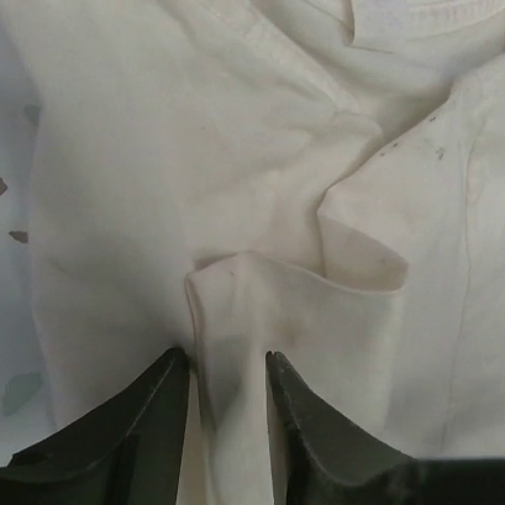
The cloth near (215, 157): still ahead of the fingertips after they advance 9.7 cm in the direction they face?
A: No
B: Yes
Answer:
A: No
